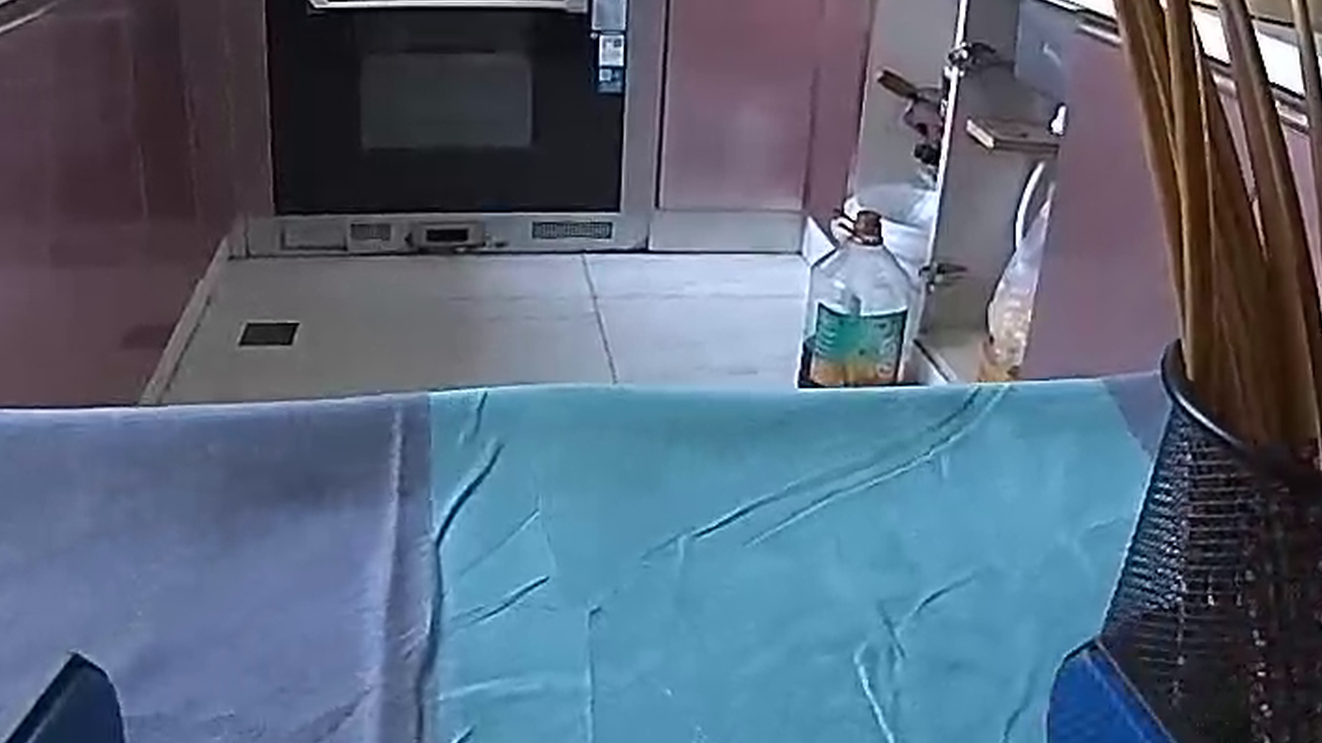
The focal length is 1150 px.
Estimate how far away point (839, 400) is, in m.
0.373
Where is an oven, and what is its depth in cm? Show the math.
Location: (462, 49)
Edge pixels: (267, 69), (660, 74)
Apparent size = √((660 − 267)² + (74 − 69)²) = 393 px
Real size ≈ 76.7 cm
Depth = focal length × real size ÷ apparent size = 1150 × 76.7 ÷ 393 = 224.4 cm
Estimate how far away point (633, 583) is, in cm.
28.7
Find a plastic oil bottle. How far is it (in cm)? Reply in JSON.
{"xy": [856, 327], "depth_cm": 172.0}
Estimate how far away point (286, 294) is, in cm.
212.5
